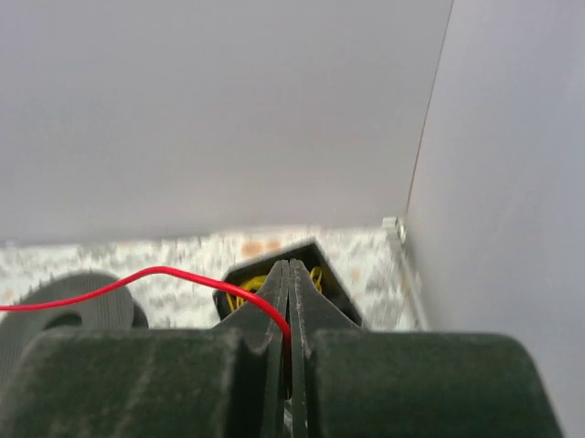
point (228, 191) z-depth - 25.1 in
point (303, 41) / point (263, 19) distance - 2.2 in
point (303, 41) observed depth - 18.2 in
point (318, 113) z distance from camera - 21.1 in
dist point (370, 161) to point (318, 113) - 5.1 in
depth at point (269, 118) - 21.2 in
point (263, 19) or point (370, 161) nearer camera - point (263, 19)
